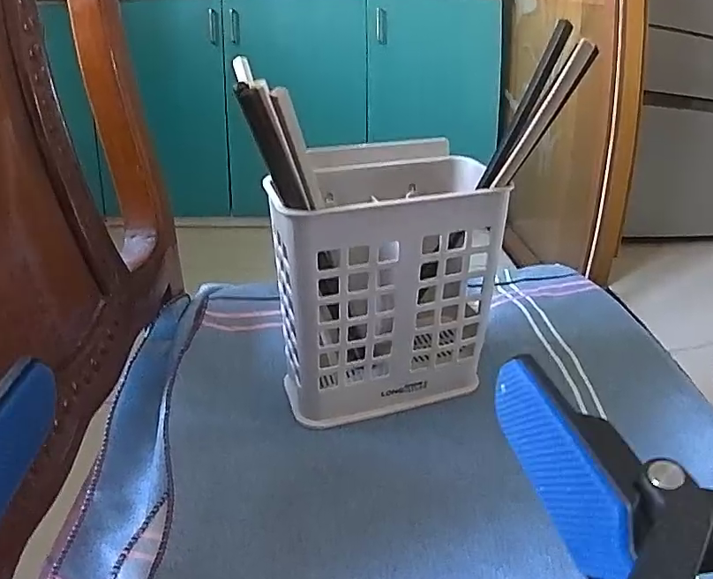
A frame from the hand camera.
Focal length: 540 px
Please tell me the depth of the white perforated utensil holder @ <386, 294> as seen from the camera. Answer in cm. -> 29.3
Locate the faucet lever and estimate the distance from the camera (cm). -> not in the image
Find the blue striped cloth and give the pixel. -> <341, 567>
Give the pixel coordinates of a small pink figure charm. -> not found
